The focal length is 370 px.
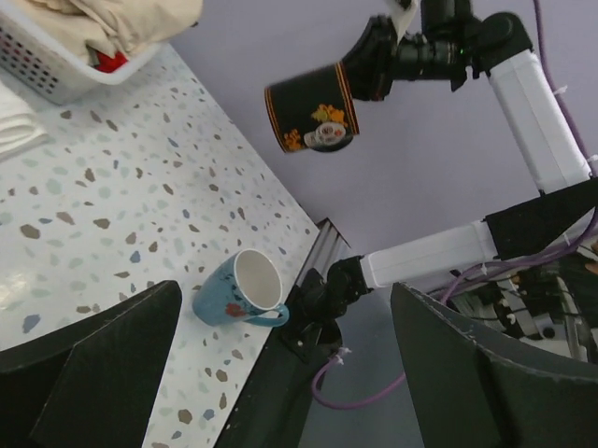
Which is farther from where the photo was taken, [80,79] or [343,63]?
[343,63]

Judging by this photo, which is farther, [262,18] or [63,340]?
[262,18]

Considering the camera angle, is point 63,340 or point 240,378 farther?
point 240,378

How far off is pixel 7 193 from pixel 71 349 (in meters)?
0.400

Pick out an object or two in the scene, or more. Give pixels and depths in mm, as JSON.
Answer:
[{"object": "dark patterned cup", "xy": [313, 107], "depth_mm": 476}, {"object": "white tub", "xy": [47, 70], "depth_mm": 416}, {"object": "blue handle", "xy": [274, 321], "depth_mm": 503}]

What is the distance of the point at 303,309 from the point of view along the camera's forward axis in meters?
0.628

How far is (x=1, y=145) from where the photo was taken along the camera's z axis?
14.63 inches

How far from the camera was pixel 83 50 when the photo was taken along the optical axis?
406 millimetres

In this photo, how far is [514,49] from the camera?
43.7 centimetres

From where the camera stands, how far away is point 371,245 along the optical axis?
912 millimetres

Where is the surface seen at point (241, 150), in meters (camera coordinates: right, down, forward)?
(-0.133, -0.160, 0.765)

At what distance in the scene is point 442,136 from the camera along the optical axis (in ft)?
2.446

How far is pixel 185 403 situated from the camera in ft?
1.360

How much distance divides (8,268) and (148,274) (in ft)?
0.469

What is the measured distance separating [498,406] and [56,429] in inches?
3.43

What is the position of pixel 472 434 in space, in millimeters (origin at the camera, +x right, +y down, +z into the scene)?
(37, 46, 80)

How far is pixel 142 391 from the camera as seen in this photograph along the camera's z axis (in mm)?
111

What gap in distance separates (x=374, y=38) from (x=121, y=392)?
1.635 ft
